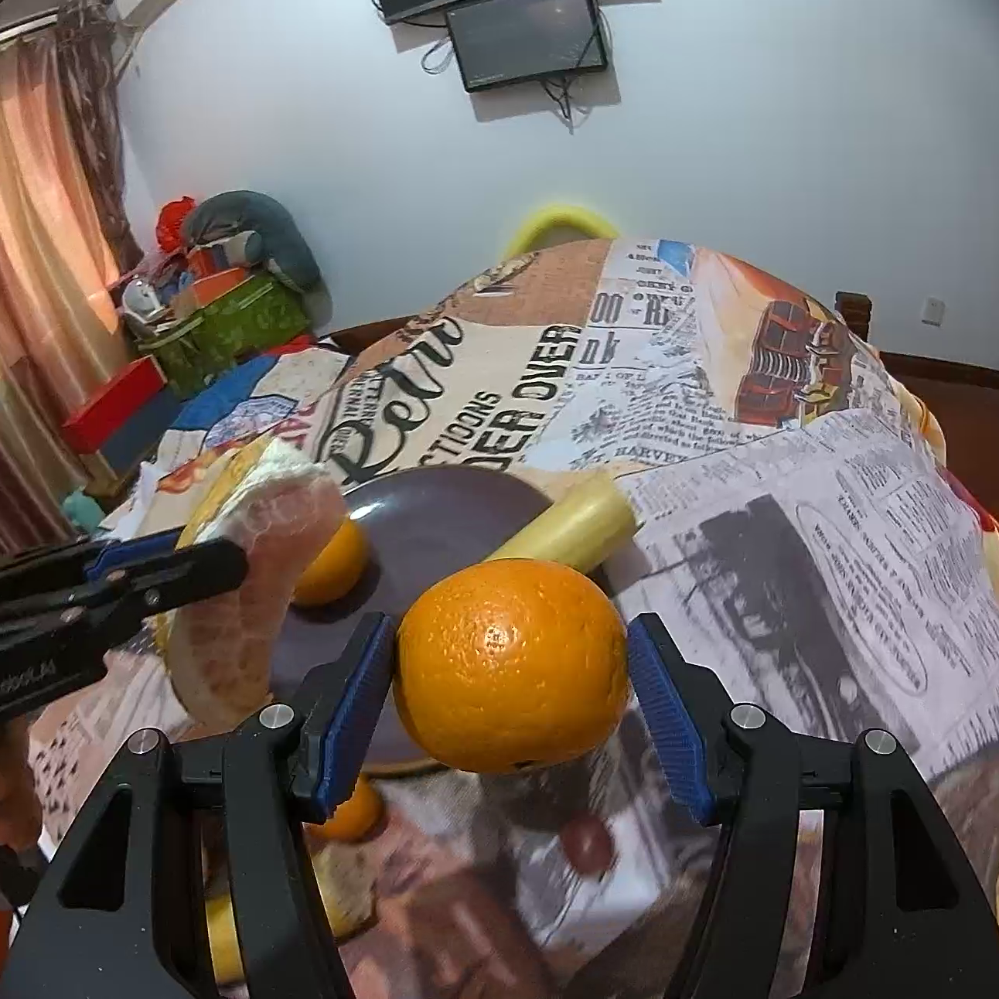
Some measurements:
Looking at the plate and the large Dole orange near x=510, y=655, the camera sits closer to the large Dole orange.
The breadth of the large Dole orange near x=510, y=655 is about 0.06 m.
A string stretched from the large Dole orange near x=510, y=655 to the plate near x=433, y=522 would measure 0.19 m.
